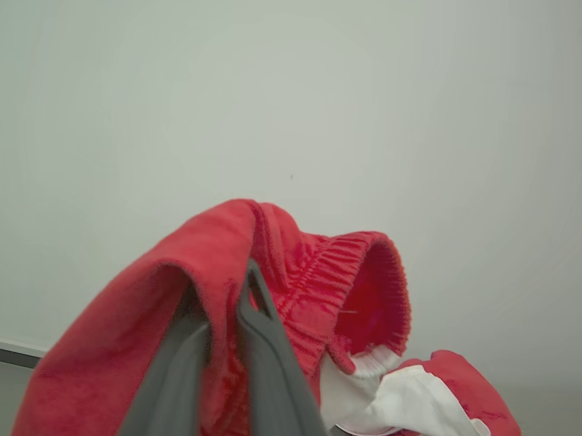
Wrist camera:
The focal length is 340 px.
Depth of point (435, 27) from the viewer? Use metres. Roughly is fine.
0.68

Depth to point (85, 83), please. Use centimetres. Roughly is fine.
64

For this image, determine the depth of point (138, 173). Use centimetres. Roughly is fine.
68

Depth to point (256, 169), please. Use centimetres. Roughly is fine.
70

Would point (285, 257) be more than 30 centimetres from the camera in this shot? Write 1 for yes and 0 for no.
0

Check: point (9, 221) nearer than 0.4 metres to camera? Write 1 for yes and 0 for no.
0

